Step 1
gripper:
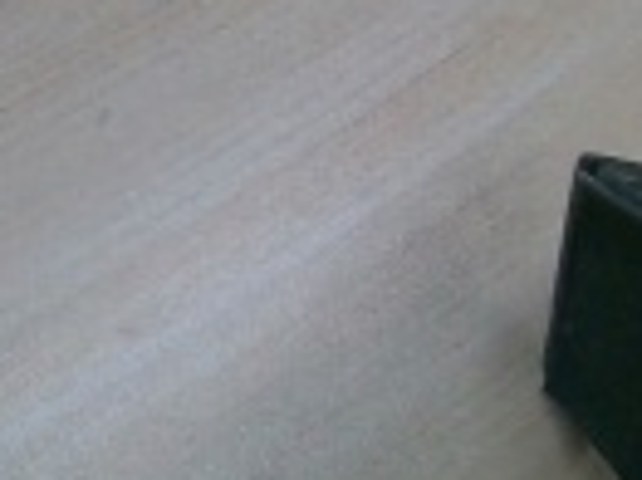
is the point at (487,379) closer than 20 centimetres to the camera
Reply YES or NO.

YES

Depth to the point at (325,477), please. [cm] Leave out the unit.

10.5

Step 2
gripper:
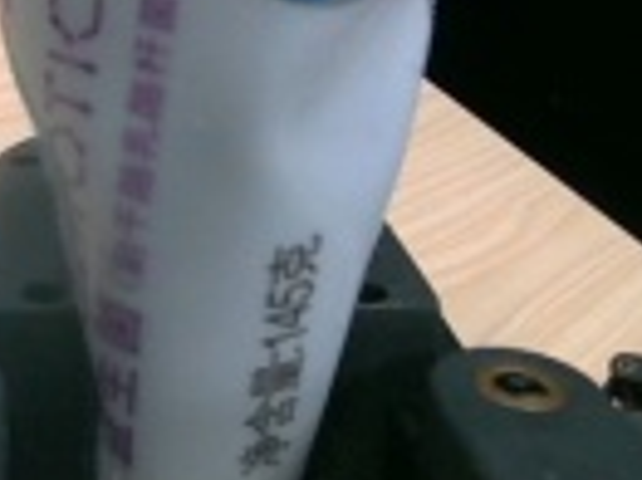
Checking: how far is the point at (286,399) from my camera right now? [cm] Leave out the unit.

7.5

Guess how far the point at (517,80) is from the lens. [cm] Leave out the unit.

130.7

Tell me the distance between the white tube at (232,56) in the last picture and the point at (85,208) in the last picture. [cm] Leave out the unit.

1.5

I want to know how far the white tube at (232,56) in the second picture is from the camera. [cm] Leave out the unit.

5.7

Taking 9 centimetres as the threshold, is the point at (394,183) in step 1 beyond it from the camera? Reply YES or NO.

YES

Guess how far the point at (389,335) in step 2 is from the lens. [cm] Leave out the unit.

8.6

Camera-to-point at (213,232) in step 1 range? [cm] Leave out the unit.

11.3

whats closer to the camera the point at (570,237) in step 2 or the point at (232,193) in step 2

point at (232,193) in step 2

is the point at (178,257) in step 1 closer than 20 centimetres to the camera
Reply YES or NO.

YES

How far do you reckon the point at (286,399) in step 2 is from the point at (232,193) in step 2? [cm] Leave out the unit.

1.8

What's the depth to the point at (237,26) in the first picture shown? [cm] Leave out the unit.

12.5

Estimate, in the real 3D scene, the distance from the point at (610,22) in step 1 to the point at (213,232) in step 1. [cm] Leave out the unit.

5.6

